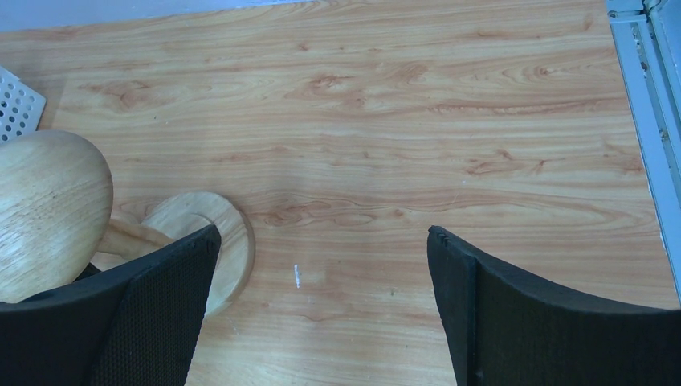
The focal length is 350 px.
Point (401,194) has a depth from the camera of 402 mm.
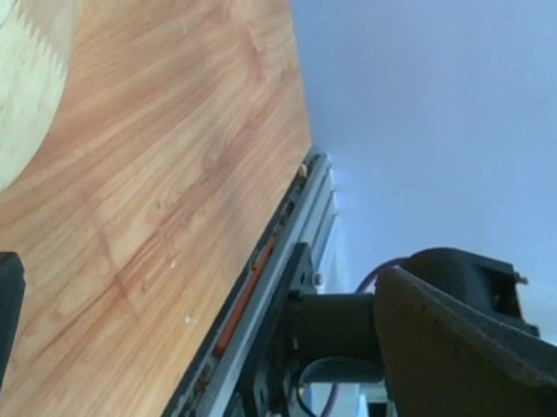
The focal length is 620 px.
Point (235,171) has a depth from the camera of 378 mm.
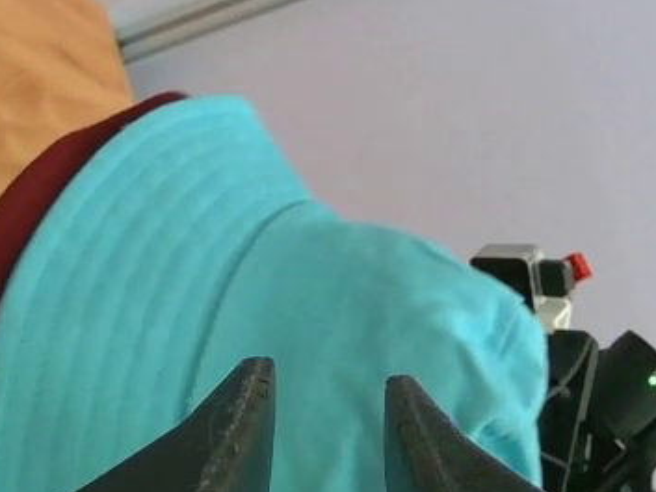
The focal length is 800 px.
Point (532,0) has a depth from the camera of 856 mm.
